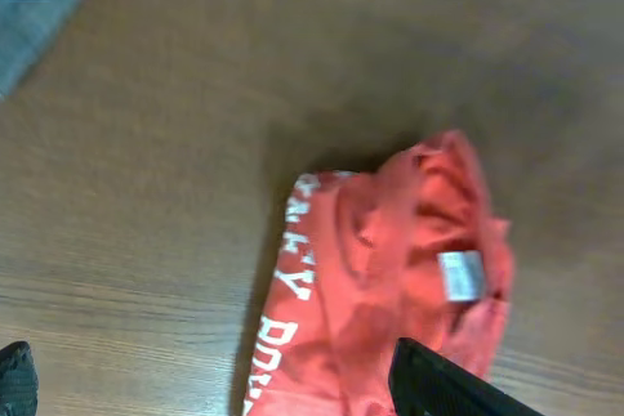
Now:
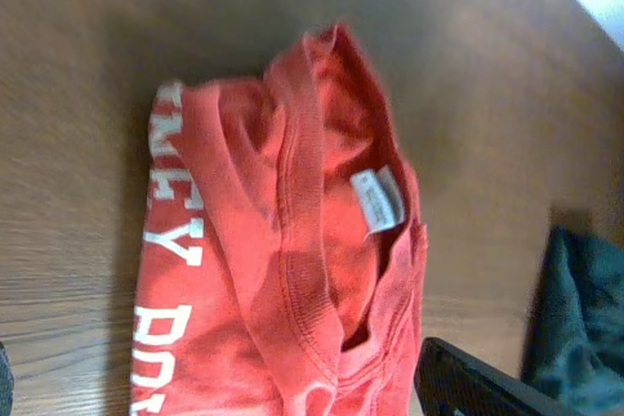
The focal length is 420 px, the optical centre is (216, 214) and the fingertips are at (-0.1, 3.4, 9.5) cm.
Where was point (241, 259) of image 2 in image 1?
[334, 303]
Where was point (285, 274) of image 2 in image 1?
[365, 319]
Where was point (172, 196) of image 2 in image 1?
[295, 251]
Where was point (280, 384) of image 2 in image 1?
[348, 391]
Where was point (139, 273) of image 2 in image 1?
[268, 295]
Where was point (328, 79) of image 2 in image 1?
[437, 174]
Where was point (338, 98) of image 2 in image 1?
[443, 190]
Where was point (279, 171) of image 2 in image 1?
[372, 249]
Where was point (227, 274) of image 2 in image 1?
[323, 311]
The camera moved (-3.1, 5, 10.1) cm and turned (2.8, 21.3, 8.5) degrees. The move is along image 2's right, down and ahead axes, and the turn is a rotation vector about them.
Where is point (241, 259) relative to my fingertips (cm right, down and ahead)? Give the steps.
Same point in image 1: (334, 303)
Lens distortion: small
Corrected for the turn = (334, 303) rotated by (-2.8, -21.3, -8.5) degrees = (189, 314)
Parallax in y = 314 − 259 = 55 px
Pixels from centre = 314 − 214 = 100 px
Depth = (focal length × move down − pixels from centre × move ahead) ÷ parallax = (420 × 5 − 100 × 10.1) ÷ 55 = (2100 − 1010) ÷ 55 = 1090 ÷ 55 = 19.8 cm
Right of the camera = (x − centre x) × depth ÷ focal length = (241 − 216) × 19.8 ÷ 420 = 1.2 cm
Down from the camera = (y − centre y) × depth ÷ focal length = (259 − 214) × 19.8 ÷ 420 = 2.1 cm
Offset = (right, down, depth) − fingertips = (1.2, 2.1, 19.8) − (-0.1, 3.4, 9.5) = (1.3, -1.3, 10.3) cm
If I closed now, would that point be between the fingertips? no
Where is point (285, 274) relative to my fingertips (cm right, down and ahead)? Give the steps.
Same point in image 1: (365, 319)
Lens distortion: small
Corrected for the turn = (365, 319) rotated by (-2.8, -21.3, -8.5) degrees = (219, 323)
Parallax in x = 219 − 285 = -66 px
Pixels from centre = 219 − 216 = 3 px
Depth = (focal length × move right − pixels from centre × move ahead) ÷ parallax = (420 × (-3.1) − 3 × 10.1) ÷ (-66) = (-1302 − 30.3) ÷ (-66) = -1332.3 ÷ (-66) = 20.2 cm
Right of the camera = (x − centre x) × depth ÷ focal length = (285 − 216) × 20.2 ÷ 420 = 3.3 cm
Down from the camera = (y − centre y) × depth ÷ focal length = (274 − 214) × 20.2 ÷ 420 = 2.9 cm
Offset = (right, down, depth) − fingertips = (3.3, 2.9, 20.2) − (-0.1, 3.4, 9.5) = (3.4, -0.5, 10.7) cm
If I closed now, would that point be between the fingertips? no
